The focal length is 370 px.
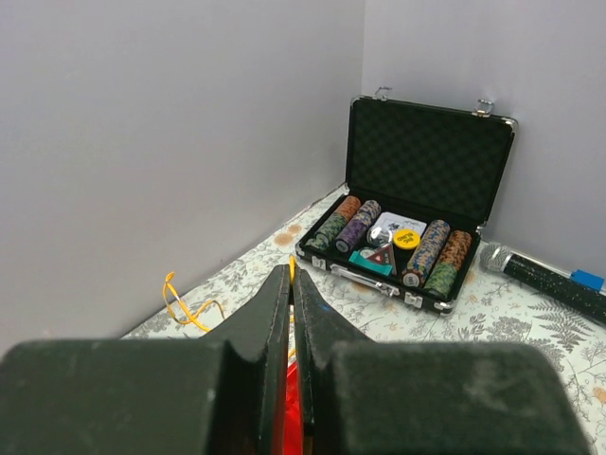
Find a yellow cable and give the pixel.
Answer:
[180,308]

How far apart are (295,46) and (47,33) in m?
0.389

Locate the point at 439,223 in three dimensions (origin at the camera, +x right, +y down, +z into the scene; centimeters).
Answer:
(27.8, -1.5, 71.5)

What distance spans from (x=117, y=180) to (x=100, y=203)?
39mm

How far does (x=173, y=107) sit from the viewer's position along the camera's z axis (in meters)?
0.538

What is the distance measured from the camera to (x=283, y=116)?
27.71 inches

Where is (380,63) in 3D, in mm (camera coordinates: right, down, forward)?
(176, -347, 769)

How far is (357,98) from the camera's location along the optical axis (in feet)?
2.379

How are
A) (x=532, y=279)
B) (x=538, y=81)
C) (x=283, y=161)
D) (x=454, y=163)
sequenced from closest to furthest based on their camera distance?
(x=538, y=81) < (x=532, y=279) < (x=454, y=163) < (x=283, y=161)

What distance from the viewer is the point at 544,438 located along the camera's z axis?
0.095ft

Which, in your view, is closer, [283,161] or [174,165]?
[174,165]

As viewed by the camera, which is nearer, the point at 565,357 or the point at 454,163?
the point at 565,357

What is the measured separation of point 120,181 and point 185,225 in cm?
14.1

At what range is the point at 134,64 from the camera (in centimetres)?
47.6

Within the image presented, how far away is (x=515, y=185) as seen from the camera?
0.675 meters

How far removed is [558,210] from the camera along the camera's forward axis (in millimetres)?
645

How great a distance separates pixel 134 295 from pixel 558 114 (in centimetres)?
73.8

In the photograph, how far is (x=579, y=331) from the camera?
56.4 cm
